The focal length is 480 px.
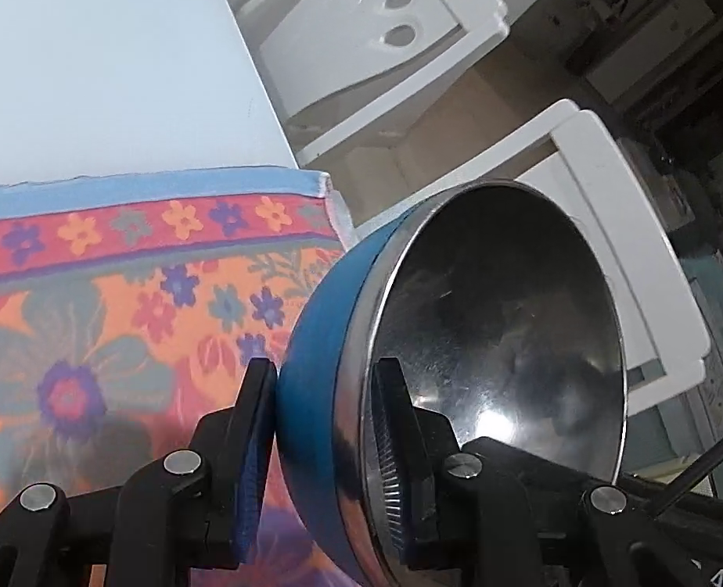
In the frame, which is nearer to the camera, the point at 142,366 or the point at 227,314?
the point at 142,366

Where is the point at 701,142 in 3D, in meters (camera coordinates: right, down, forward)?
(4.115, -1.662, 4.478)

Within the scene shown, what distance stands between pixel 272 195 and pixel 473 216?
258 millimetres

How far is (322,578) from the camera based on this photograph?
0.26 m

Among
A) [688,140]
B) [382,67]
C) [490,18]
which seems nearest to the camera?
[490,18]

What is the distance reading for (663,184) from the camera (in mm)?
2938

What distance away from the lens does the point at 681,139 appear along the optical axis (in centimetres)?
467.2

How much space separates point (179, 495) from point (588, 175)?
1.796 ft

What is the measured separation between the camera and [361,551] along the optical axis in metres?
0.09

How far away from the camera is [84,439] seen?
0.22 metres

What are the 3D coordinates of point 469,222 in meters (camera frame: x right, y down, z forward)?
(0.033, -0.021, 0.142)

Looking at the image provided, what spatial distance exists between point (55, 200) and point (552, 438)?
30.7 cm

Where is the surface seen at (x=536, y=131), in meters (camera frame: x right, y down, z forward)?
(0.215, -0.190, 0.530)

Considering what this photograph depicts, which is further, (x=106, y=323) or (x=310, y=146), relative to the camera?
(x=310, y=146)

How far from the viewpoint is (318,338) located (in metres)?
0.10

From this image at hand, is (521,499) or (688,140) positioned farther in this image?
(688,140)

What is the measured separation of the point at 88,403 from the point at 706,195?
542.9 centimetres

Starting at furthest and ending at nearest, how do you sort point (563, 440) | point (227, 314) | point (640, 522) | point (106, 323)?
point (227, 314), point (106, 323), point (563, 440), point (640, 522)

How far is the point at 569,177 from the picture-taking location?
51.7 cm

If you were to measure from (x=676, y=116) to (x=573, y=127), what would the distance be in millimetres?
5899

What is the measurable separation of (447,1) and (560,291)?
0.54 metres

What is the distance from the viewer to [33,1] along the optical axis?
307 millimetres

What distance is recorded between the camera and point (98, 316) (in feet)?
0.83
